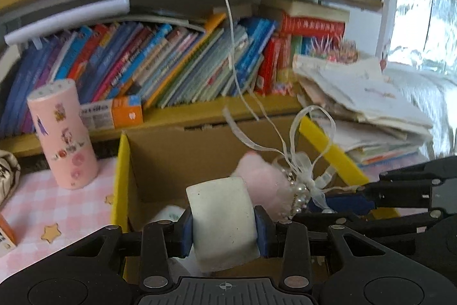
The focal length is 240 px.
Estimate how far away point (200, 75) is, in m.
0.481
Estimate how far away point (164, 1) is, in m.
0.453
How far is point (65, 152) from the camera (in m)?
0.298
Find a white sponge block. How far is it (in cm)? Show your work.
Location: (223, 216)
Edge pixels: (216, 179), (229, 268)
Apparent size = √((229 − 216)² + (268 − 179)²) = 90 px
True size ≈ 5.4 cm
Depth = focal length × true size / apparent size = 240 × 5.4 / 90 = 14.4 cm
